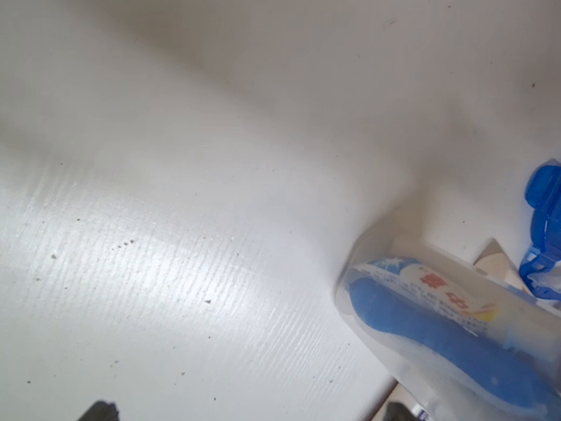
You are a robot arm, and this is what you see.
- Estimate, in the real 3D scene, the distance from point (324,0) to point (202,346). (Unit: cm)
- My estimate is 17.3 centimetres.
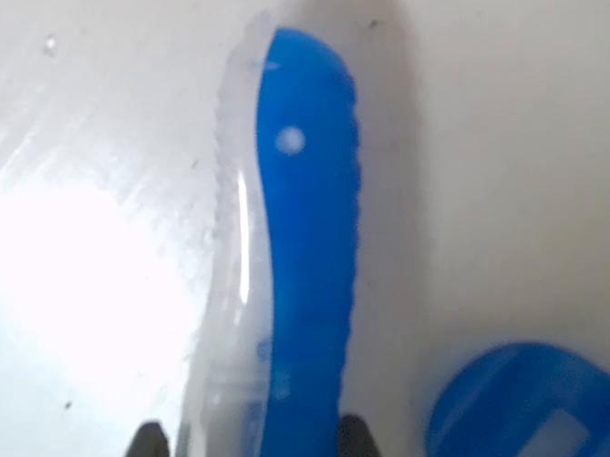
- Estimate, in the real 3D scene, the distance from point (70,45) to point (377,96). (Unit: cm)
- My estimate is 4.9 centimetres.
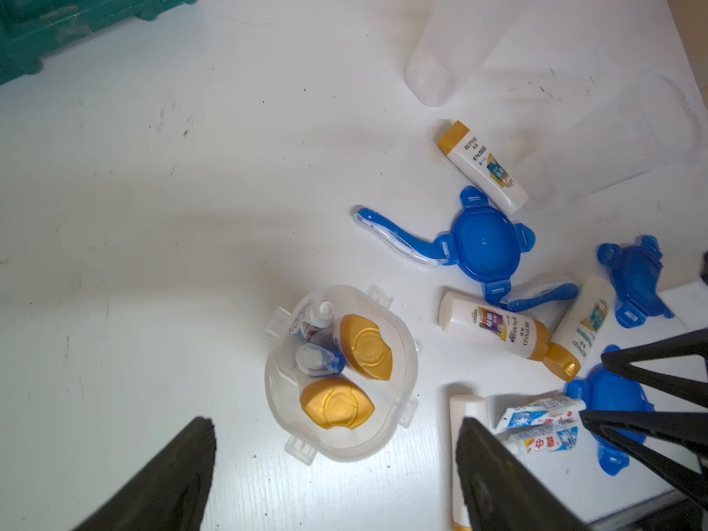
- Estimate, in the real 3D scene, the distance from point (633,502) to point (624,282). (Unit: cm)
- My estimate is 22.9 centimetres.
